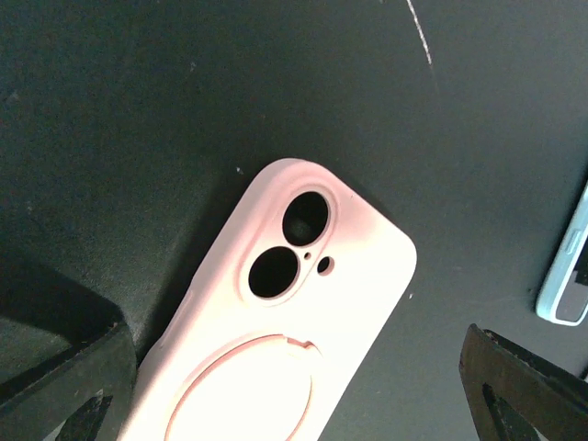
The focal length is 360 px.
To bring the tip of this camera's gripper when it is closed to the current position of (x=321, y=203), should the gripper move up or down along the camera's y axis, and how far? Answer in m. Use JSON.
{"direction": "up", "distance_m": 0.039}

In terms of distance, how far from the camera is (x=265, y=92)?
97 millimetres

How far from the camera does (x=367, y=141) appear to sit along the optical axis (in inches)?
4.79

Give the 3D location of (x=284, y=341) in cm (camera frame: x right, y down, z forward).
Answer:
(-0.3, 3.8, 11.5)

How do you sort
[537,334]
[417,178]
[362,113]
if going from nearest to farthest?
[362,113] → [417,178] → [537,334]

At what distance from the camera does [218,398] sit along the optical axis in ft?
0.35

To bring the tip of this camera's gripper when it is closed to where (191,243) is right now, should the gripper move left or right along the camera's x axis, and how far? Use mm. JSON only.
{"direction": "left", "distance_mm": 29}

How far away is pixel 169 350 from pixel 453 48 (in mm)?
139

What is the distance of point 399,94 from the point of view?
4.86 inches

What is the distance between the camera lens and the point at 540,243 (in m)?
0.22

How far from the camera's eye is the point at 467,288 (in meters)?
0.19

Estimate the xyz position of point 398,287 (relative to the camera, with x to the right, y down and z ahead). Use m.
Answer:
(0.040, 0.025, 0.141)

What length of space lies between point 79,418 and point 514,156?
0.20 metres

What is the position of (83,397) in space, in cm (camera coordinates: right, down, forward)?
(-4.4, 3.6, 7.4)

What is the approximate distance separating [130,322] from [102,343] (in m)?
0.01

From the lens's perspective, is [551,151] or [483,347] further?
[551,151]

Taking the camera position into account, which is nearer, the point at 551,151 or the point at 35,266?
the point at 35,266

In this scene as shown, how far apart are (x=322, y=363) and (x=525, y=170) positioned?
0.14m

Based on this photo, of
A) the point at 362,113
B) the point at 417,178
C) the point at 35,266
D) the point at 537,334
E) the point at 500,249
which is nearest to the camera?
the point at 35,266

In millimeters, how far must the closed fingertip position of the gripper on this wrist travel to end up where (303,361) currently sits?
30

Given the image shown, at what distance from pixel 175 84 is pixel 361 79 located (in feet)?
0.19

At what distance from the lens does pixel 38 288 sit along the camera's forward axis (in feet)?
0.27

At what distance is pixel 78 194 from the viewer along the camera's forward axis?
0.08 metres

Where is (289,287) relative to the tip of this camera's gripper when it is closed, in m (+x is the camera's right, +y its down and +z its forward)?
(-0.002, -0.014, 0.015)

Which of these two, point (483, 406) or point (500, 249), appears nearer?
point (483, 406)

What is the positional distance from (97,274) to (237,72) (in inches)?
2.39

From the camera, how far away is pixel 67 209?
0.08m
